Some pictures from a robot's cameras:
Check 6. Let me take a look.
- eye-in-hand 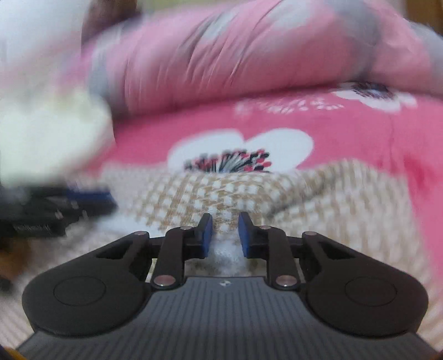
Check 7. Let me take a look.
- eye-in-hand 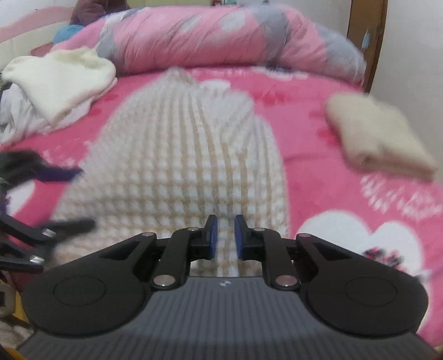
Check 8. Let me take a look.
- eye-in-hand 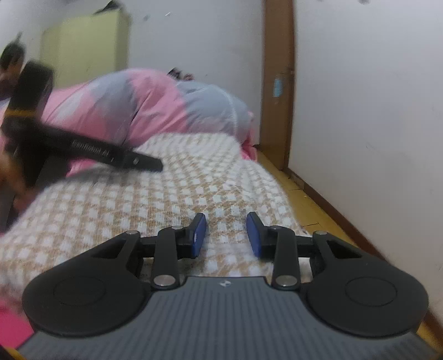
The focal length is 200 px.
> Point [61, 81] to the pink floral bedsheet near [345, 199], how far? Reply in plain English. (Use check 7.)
About 77.3 centimetres.
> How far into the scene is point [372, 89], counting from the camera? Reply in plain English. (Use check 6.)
It's roughly 40.4 centimetres from the lens.
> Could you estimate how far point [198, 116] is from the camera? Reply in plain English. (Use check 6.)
Around 43.0 centimetres.
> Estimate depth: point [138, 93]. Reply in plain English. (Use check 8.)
Somewhere near 60.3 centimetres.
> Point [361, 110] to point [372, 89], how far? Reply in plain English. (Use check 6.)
Straight line: 16.5 centimetres.
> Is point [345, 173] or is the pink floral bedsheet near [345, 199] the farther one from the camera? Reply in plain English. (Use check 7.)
Point [345, 173] is further.
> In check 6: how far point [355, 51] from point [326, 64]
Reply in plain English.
roughly 8.7 centimetres
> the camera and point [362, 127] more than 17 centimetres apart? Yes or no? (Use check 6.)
Yes
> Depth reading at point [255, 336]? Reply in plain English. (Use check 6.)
About 3.7 centimetres from the camera.
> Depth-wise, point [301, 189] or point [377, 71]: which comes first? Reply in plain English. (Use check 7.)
It looks like point [301, 189] is nearer.
